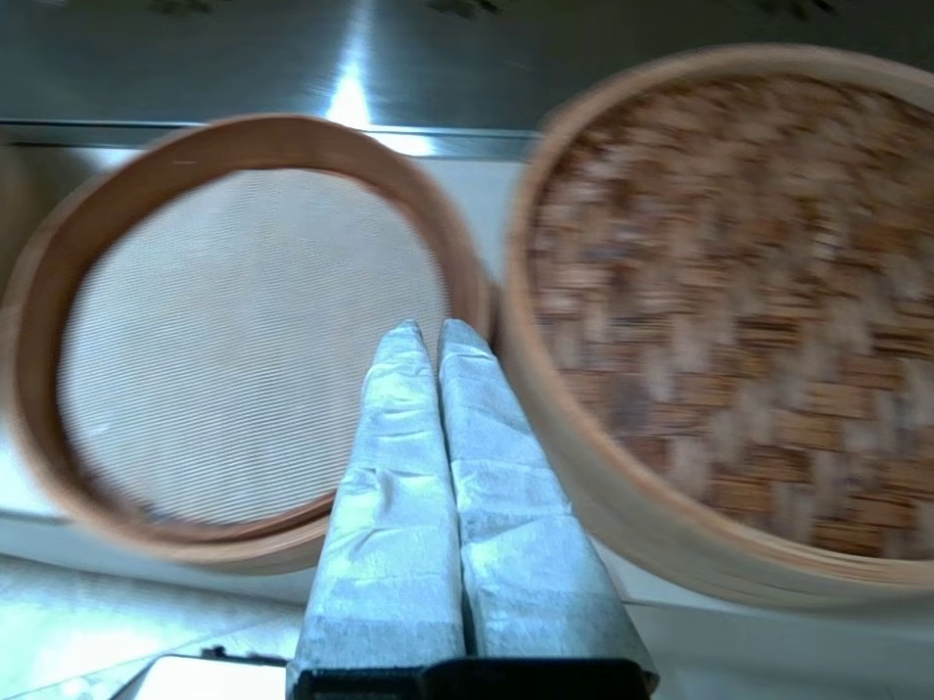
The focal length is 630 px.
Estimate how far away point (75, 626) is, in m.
1.500
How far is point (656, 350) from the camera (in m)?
0.275
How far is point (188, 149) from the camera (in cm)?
41.4
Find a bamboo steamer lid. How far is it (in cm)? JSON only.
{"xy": [759, 290], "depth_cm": 27.6}
